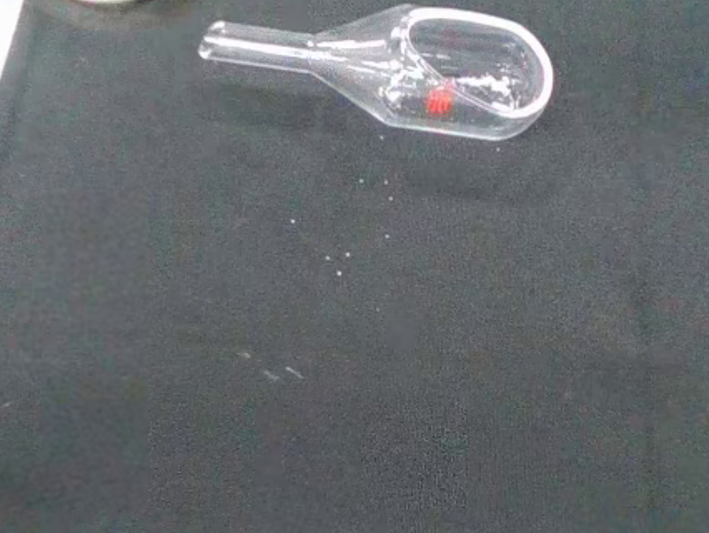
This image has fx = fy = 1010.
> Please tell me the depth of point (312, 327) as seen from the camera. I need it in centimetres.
~29.2 centimetres.
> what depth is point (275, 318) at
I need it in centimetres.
~29.3 centimetres.
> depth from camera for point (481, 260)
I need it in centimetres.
~30.7 centimetres.
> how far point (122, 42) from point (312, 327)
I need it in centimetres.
~12.2 centimetres.
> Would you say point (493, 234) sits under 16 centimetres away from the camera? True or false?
False.
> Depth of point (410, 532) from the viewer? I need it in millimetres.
~272 millimetres.
